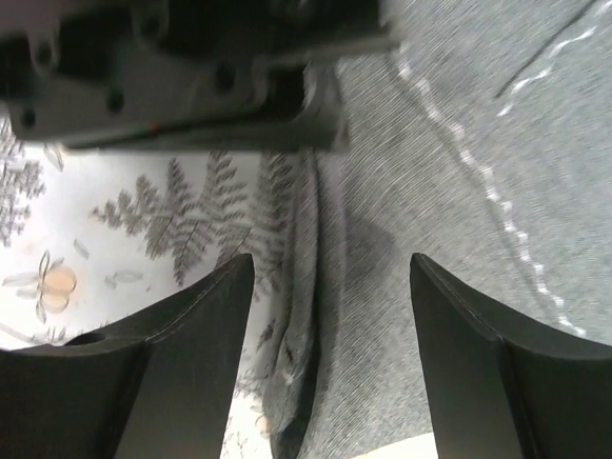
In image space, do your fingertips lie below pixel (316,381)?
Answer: no
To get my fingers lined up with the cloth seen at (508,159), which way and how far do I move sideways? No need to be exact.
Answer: 8 cm right
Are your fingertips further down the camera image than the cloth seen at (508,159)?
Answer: yes
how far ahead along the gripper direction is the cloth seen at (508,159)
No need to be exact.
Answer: 5 cm
